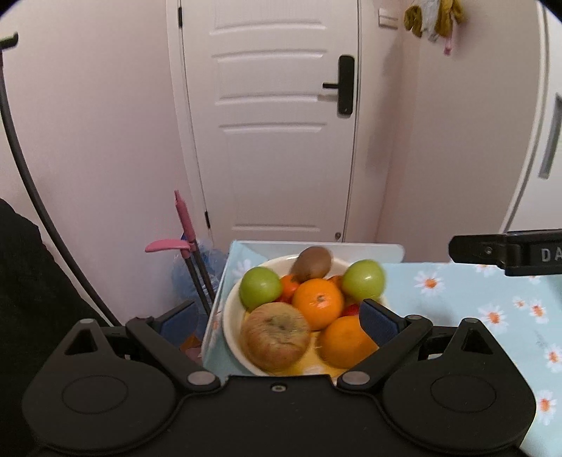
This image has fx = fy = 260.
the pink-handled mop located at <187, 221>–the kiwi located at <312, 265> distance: 29.3 centimetres.
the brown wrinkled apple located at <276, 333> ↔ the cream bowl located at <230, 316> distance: 8.1 centimetres.
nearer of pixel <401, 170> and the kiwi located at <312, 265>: The kiwi located at <312, 265>.
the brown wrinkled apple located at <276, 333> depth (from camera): 24.0 centimetres.
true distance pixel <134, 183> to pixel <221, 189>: 54.8 centimetres.
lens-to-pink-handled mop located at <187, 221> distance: 49.4 centimetres.
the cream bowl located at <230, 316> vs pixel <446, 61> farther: Pixel <446, 61>.
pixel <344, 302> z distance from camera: 30.9 centimetres.
